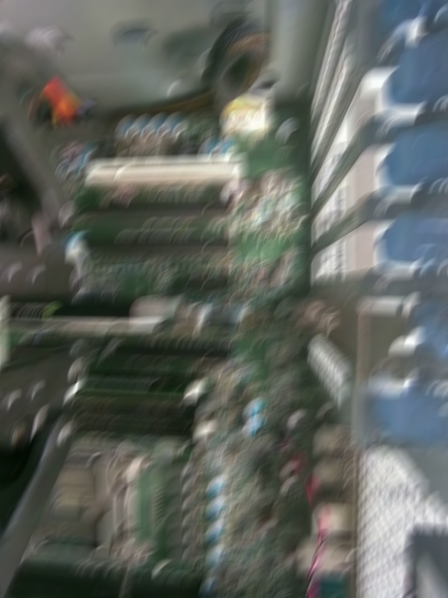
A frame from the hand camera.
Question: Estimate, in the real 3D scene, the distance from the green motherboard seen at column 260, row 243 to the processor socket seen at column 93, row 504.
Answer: 18.6 cm

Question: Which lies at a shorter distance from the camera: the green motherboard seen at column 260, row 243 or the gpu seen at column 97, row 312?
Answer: the gpu

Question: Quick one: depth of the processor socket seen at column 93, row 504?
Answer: 22.2 cm

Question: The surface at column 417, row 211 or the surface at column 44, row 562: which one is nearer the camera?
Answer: the surface at column 417, row 211

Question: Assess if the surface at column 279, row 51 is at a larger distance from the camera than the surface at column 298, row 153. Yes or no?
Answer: no

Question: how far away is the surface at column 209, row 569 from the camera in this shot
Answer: 21.7 cm

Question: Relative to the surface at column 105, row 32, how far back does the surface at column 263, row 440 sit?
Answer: 5.6 cm

